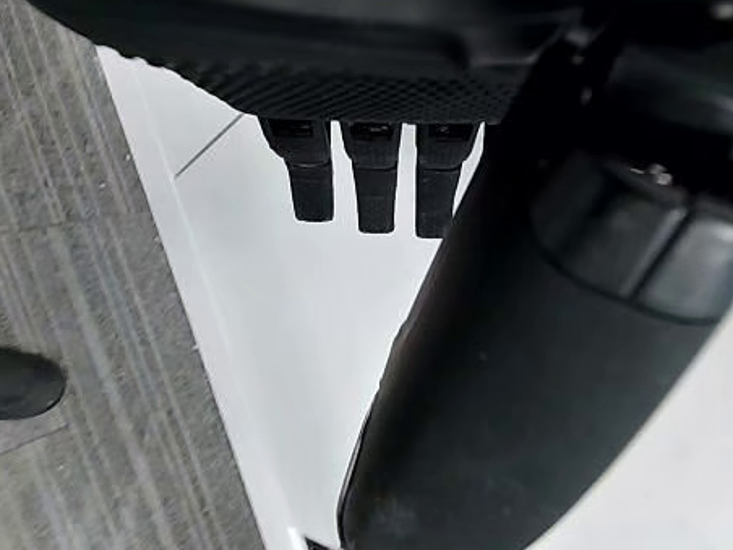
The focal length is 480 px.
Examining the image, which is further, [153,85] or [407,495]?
[153,85]

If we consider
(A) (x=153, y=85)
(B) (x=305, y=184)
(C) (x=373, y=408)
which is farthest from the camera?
(A) (x=153, y=85)

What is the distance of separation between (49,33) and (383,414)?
72.6cm

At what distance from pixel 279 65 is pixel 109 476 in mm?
657

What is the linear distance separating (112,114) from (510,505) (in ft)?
2.307

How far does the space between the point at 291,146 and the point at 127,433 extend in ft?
1.935

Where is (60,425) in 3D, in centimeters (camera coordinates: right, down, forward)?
(-33.7, 16.6, 57.5)

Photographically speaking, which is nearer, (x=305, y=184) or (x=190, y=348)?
(x=305, y=184)

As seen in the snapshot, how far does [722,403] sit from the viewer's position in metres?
0.188

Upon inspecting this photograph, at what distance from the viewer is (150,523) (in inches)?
24.08

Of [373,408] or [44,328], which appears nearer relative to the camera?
[373,408]

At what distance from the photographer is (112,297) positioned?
2.019 ft

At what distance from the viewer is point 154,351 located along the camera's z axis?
634 millimetres

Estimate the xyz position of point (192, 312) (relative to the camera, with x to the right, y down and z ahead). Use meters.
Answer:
(-0.221, 0.046, 0.645)

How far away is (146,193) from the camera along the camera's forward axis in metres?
0.647

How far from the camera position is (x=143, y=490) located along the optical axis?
612 millimetres

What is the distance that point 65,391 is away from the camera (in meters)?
0.581

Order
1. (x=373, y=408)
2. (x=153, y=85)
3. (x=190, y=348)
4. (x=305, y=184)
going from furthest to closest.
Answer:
(x=190, y=348) → (x=153, y=85) → (x=305, y=184) → (x=373, y=408)

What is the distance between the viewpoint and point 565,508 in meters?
0.064

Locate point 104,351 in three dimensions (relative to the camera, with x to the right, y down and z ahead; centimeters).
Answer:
(-30.7, 8.9, 60.6)

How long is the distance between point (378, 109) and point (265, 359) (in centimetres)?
46.9

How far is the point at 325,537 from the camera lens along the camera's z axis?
0.543m
